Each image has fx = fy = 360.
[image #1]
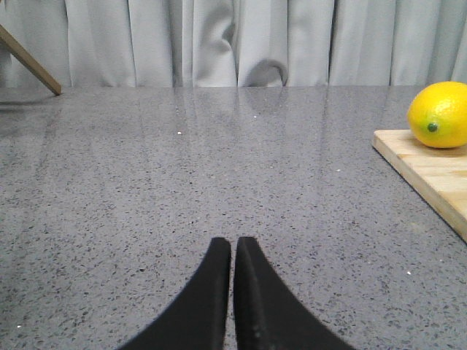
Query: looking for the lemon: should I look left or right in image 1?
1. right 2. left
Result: 1
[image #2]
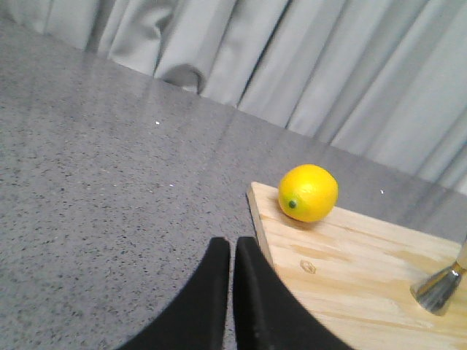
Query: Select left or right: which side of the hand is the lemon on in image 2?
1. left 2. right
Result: 2
